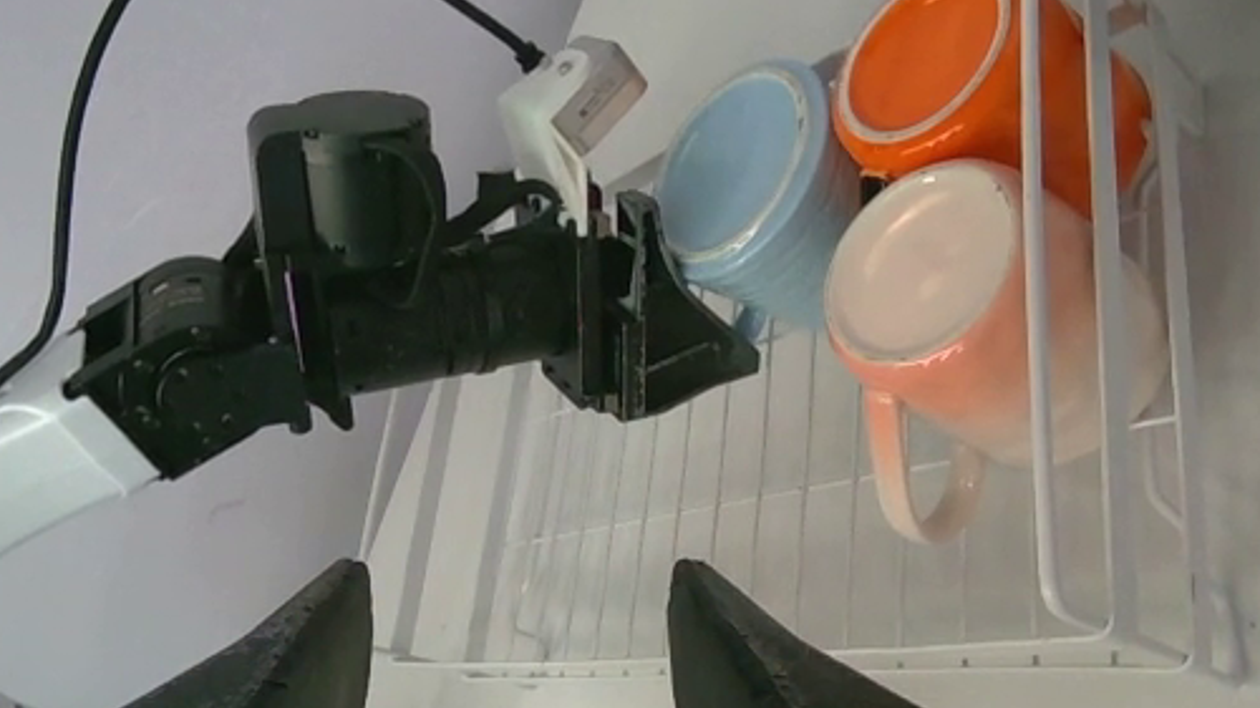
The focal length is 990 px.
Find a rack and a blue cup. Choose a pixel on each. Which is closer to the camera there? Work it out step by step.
Rack: at (563, 515), depth ~ 66.4 cm
Blue cup: at (759, 182), depth ~ 40.7 cm
Comparison: 40.7 < 66.4
Closer: blue cup
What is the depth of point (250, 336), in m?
0.38
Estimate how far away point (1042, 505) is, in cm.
26.6
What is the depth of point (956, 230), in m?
0.32
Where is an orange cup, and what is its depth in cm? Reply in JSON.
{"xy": [926, 94], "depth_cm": 35.0}
